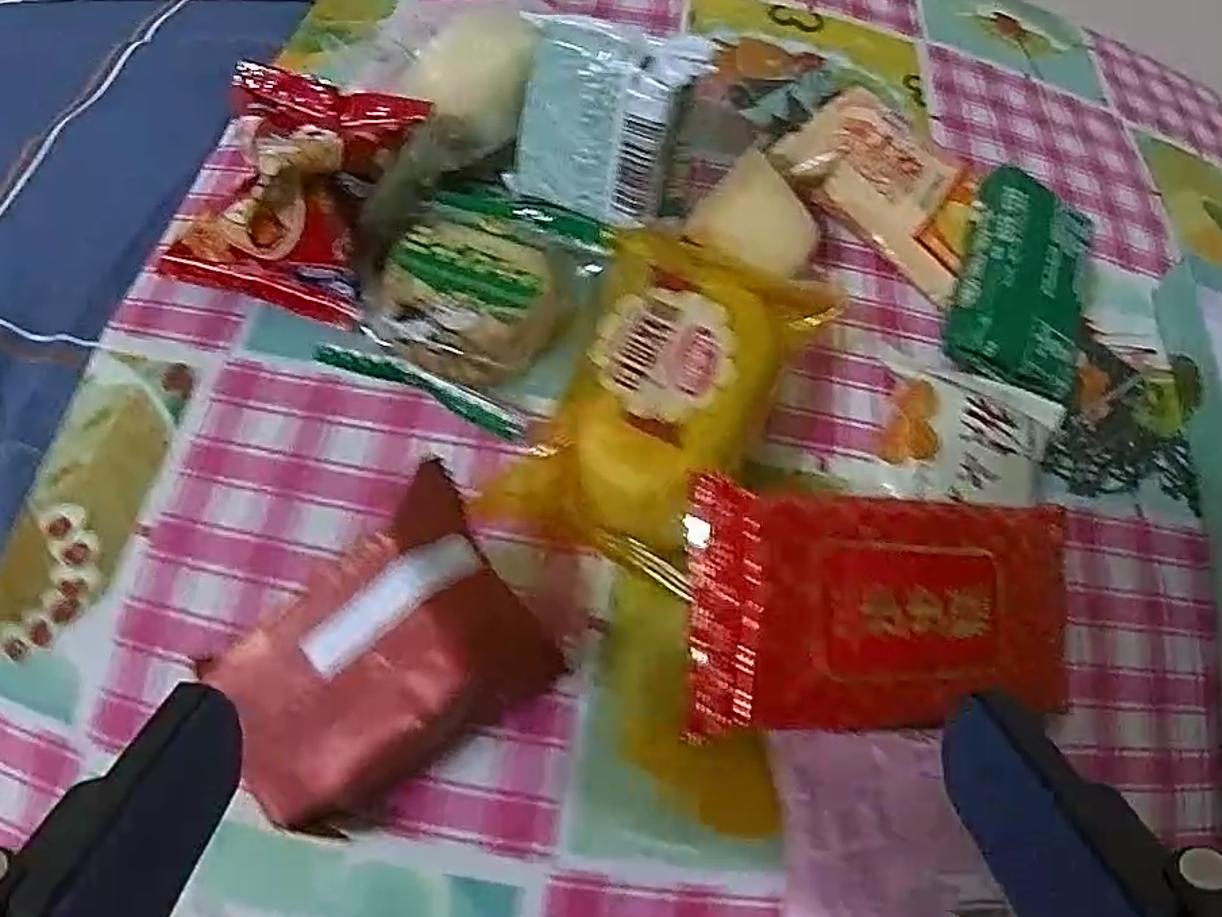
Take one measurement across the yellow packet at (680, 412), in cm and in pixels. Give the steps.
Real size ≈ 4.7 cm
Endpoints: (579, 359), (749, 449)
Apparent size = √((749 − 579)² + (449 − 359)²) = 192 px
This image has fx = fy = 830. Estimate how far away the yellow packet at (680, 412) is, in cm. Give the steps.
Depth = focal length × real size / apparent size = 830 × 4.7 / 192 = 20.3 cm
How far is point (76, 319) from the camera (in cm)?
24.3
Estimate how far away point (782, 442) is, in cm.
24.4
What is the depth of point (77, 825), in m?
0.068
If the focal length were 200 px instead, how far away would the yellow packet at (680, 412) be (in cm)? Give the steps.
Depth = focal length × real size / apparent size = 200 × 4.7 / 192 = 4.9 cm
